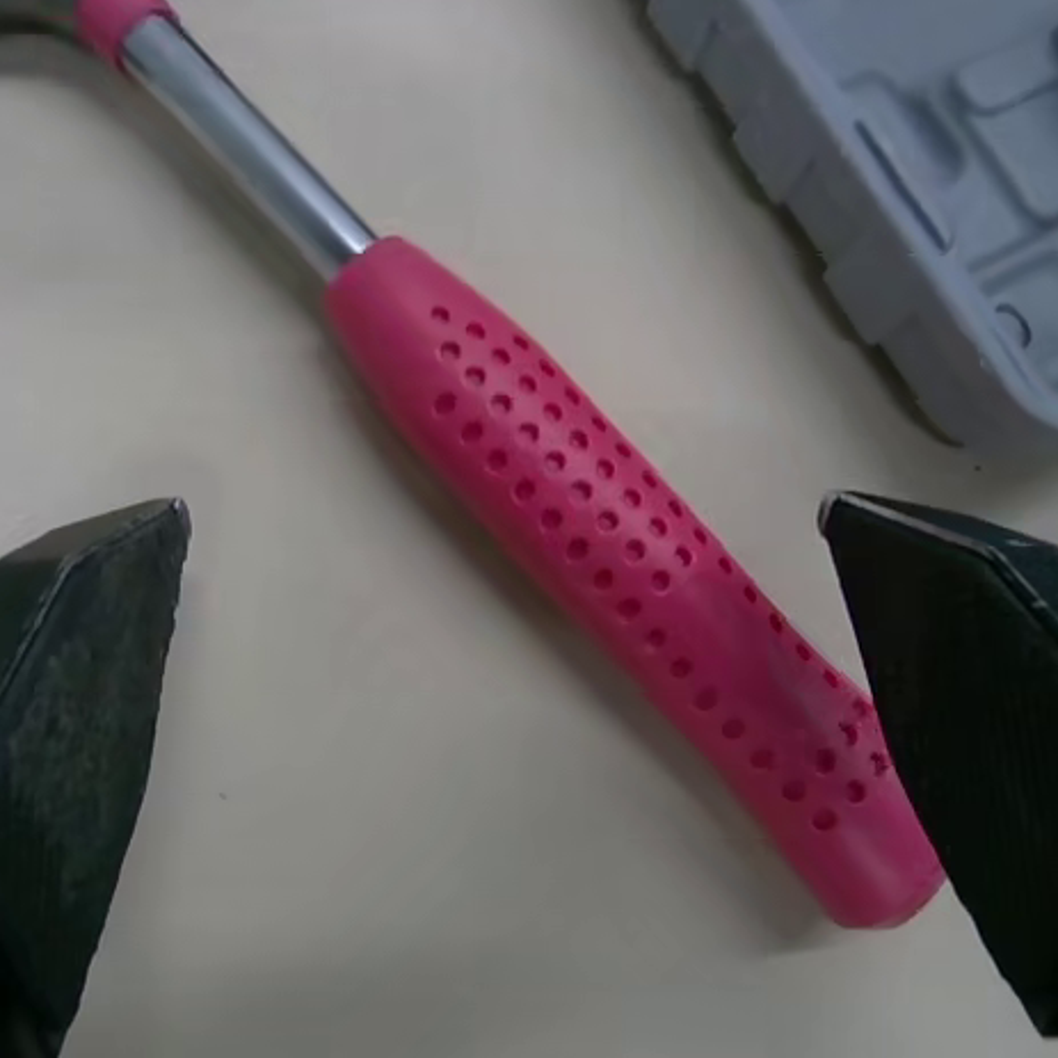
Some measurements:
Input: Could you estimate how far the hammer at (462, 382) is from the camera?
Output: 11.0 centimetres
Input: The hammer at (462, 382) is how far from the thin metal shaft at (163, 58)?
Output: 6.2 centimetres
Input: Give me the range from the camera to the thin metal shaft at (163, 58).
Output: 12.0 centimetres
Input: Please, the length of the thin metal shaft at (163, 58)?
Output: 4.4 centimetres
